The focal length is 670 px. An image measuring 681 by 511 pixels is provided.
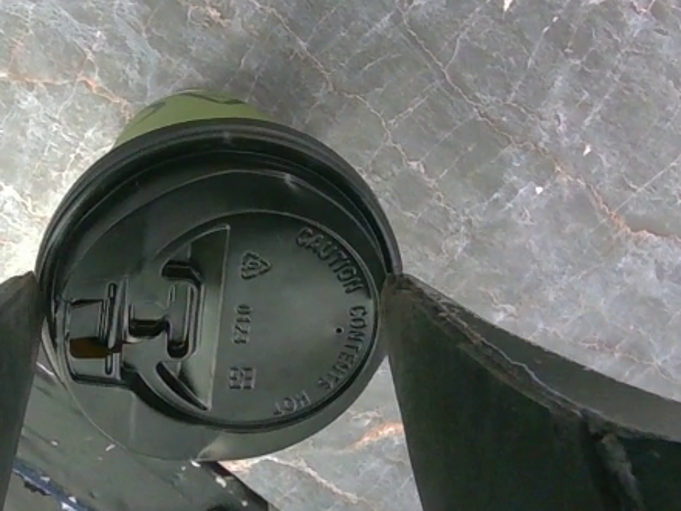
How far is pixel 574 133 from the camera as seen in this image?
0.289m

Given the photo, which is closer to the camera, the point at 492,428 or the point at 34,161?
the point at 492,428

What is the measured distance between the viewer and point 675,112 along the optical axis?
11.60 inches

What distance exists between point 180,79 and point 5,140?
0.071 meters

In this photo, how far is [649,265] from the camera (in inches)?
12.94

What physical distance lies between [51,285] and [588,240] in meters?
0.242

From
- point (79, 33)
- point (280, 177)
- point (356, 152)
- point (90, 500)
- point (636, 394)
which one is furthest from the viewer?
point (90, 500)

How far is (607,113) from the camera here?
0.287 m

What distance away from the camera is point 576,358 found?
345mm

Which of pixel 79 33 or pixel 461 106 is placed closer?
pixel 79 33

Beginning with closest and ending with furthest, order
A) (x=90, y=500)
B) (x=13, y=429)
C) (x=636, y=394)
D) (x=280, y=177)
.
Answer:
(x=636, y=394) → (x=13, y=429) → (x=280, y=177) → (x=90, y=500)

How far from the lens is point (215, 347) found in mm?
156

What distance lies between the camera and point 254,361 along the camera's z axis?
0.160 meters

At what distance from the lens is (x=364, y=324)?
0.533 feet

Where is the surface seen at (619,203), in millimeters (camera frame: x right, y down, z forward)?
(116, -23, 310)

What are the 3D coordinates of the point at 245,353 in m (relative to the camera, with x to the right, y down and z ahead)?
(-0.023, 0.023, 0.158)

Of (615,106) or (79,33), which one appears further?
(615,106)

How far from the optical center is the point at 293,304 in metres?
0.156

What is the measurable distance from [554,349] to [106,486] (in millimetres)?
224

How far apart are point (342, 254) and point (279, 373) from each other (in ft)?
0.109

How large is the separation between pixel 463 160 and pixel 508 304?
0.076m

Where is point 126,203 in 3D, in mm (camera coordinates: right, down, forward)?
(-46, -11, 139)

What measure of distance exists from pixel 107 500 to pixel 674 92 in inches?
12.20
